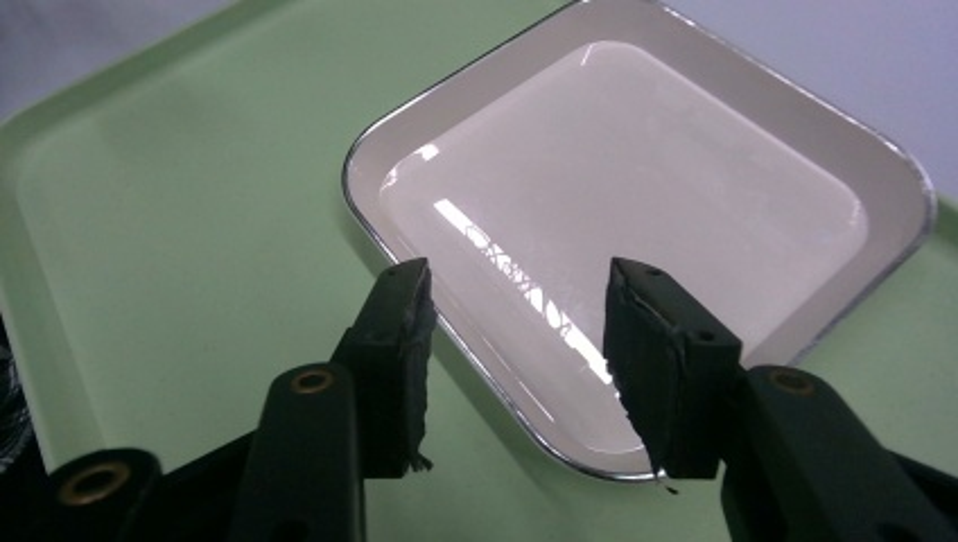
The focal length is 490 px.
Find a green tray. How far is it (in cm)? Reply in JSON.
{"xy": [190, 260], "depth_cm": 18.8}
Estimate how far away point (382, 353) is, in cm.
7.2
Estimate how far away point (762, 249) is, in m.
0.166
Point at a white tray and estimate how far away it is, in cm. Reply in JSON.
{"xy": [613, 141], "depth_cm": 19.2}
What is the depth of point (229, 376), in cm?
16.5
